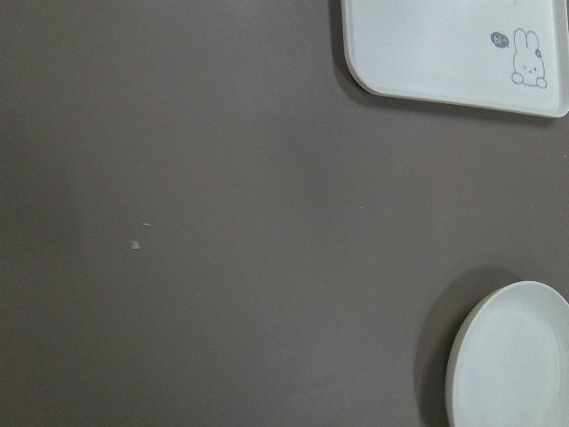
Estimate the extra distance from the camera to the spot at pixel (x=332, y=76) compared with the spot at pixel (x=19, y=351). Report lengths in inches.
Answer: Approximately 4.0 inches.
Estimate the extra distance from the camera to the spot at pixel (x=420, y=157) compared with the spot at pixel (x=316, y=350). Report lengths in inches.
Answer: Approximately 2.2 inches.
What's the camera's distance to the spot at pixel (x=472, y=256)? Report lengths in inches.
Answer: Approximately 15.9 inches.
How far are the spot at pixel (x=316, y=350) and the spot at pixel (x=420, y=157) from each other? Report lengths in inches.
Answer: Approximately 7.8 inches.
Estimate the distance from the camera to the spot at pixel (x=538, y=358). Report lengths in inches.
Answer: Approximately 17.0 inches.
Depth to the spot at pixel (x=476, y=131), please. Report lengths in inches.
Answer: Approximately 16.4 inches.
